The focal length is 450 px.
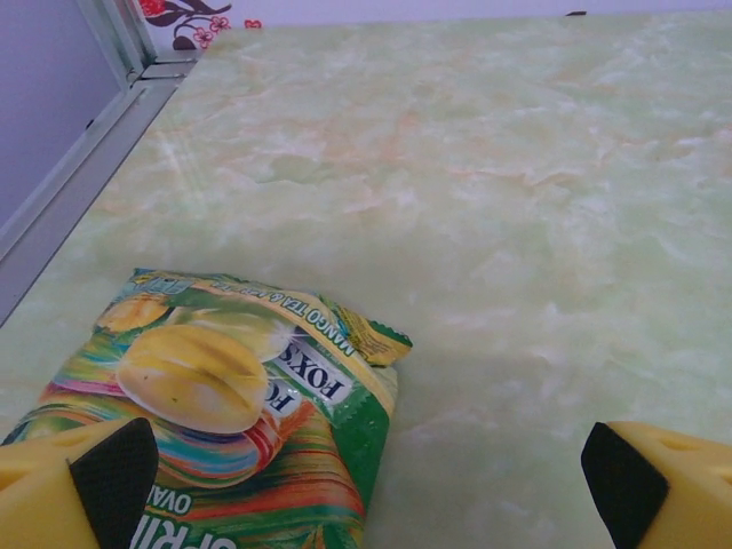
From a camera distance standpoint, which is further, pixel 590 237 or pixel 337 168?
pixel 337 168

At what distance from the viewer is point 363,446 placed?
14.4 centimetres

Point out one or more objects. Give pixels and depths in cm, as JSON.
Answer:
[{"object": "mango snack pack", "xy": [217, 389], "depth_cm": 14.5}]

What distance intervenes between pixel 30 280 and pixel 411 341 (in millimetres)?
216

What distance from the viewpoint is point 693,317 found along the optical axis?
18.2 centimetres

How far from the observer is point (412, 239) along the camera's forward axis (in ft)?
0.73

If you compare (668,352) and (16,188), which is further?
(16,188)

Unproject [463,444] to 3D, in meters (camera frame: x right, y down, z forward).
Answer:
(0.034, 0.060, 0.157)

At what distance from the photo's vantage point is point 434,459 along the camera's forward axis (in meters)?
0.15

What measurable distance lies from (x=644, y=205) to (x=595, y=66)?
0.491ft

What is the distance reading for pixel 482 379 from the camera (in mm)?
172

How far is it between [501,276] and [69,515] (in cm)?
17.7

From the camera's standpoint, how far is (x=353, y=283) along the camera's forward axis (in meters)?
0.21

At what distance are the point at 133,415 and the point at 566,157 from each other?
0.25 meters

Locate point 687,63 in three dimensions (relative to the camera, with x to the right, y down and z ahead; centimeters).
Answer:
(22.7, -14.8, 31.3)

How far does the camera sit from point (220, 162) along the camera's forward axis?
27.8cm

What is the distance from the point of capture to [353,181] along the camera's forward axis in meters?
0.26

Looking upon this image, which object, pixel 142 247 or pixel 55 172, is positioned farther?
pixel 55 172
